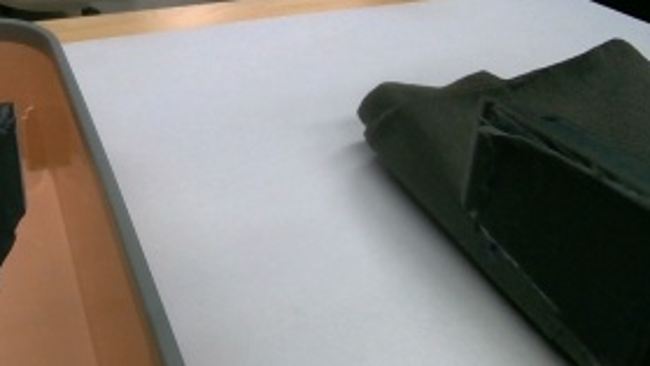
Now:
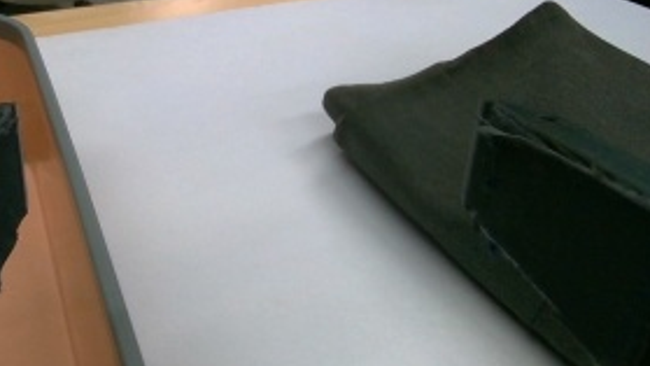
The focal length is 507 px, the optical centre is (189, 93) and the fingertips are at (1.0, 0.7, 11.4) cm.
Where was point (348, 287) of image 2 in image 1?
[371, 295]
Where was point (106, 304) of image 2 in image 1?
[142, 304]
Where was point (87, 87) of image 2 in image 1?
[105, 93]
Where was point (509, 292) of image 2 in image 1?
[519, 296]
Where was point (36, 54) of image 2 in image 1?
[63, 61]
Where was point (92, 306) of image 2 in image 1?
[123, 306]
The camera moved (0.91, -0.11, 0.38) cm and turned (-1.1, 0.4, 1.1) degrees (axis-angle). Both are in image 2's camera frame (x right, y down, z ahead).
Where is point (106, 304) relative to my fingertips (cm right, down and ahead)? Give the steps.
In image 1: (142, 304)
Lens distortion: small
Corrected for the turn = (142, 304) rotated by (1.1, -0.4, -1.1) degrees = (143, 294)
Shift in x = 143 − 106 = 37 px
Pixels from centre = 143 − 189 = -46 px
Depth = (focal length × move right − pixels from centre × move ahead) ÷ shift = (507 × 0.91 − (-46) × 0.38) ÷ 37 = (461.37 − (-17.48)) ÷ 37 = 478.85 ÷ 37 = 12.9 cm
Right of the camera = (x − centre x) × depth ÷ focal length = (106 − 189) × 12.9 ÷ 507 = -2.1 cm
Down from the camera = (y − centre y) × depth ÷ focal length = (304 − 93) × 12.9 ÷ 507 = 5.4 cm
From the fingertips = (right, down, depth) − fingertips = (-2.1, 5.4, 12.9) − (1.0, 0.7, 11.4) = (-3.1, 4.7, 1.5) cm
Between the fingers? no
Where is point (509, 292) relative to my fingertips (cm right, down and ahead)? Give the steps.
In image 1: (519, 296)
Lens distortion: too large to triangulate
Depth ≈ 21.8 cm
Right of the camera ≈ 13.9 cm
Down from the camera ≈ 8.7 cm
From the fingertips = (right, down, depth) − fingertips = (13.9, 8.7, 21.8) − (1.0, 0.7, 11.4) = (12.9, 8.0, 10.4) cm
Between the fingers? no
